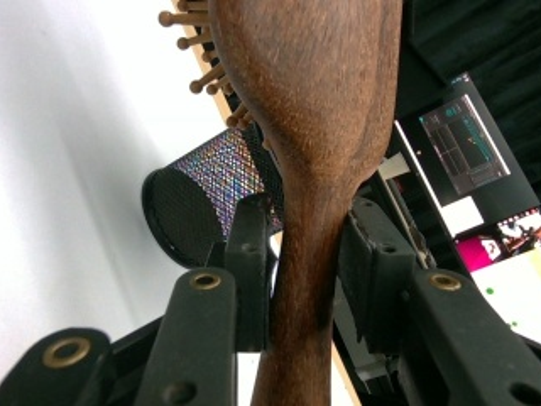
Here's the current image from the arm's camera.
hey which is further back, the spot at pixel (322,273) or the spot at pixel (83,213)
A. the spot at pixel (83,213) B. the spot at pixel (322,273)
A. the spot at pixel (83,213)
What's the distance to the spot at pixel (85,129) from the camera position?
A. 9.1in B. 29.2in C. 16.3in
A. 9.1in
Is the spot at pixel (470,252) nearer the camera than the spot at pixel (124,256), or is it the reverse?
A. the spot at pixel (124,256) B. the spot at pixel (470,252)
A. the spot at pixel (124,256)
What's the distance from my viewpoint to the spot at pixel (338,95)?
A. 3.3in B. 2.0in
A. 3.3in
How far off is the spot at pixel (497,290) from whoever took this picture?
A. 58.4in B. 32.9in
A. 58.4in
